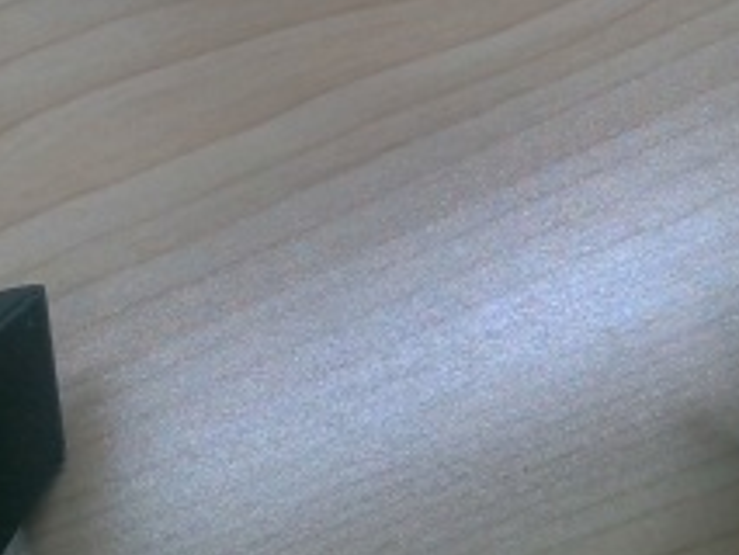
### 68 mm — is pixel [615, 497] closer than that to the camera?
No

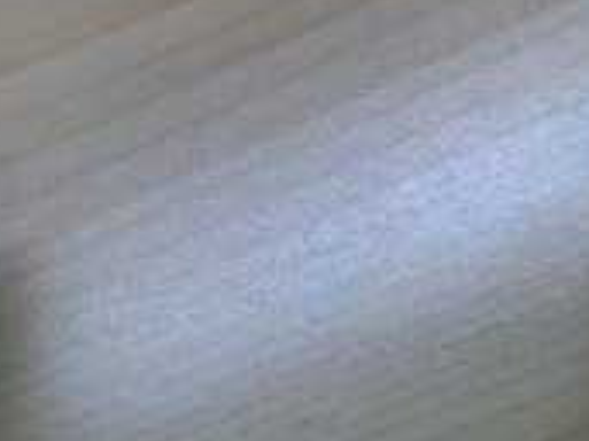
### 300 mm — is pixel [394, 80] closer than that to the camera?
Yes

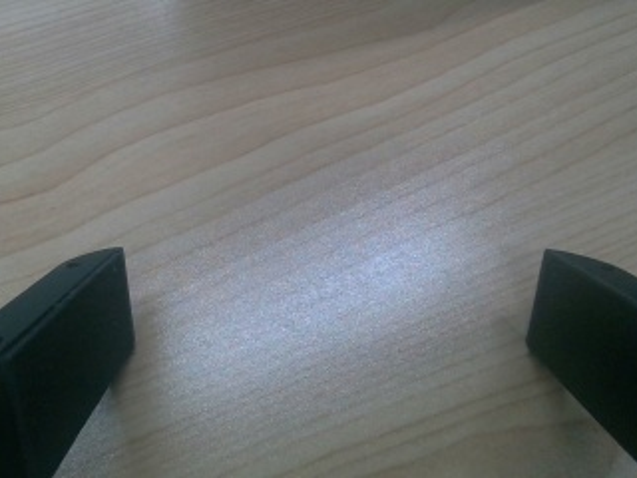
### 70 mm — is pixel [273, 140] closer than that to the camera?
No

